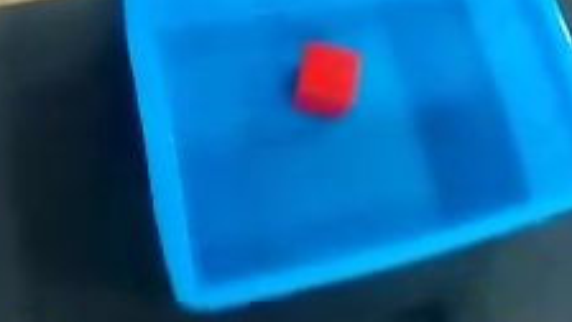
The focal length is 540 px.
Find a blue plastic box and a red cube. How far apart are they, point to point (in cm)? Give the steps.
Blue plastic box: at (473, 139), depth ≈ 30.9 cm
Red cube: at (328, 85), depth ≈ 27.2 cm
Difference across the image ≈ 9.6 cm
Depth difference = 30.9 - 27.2 = 3.7 cm
Distance = sqrt(difference across the image^2 + depth difference^2) = sqrt(9.6^2 + 3.7^2) = 10.3 cm
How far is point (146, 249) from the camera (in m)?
0.271
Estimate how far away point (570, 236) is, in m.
0.305
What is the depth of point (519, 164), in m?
0.308
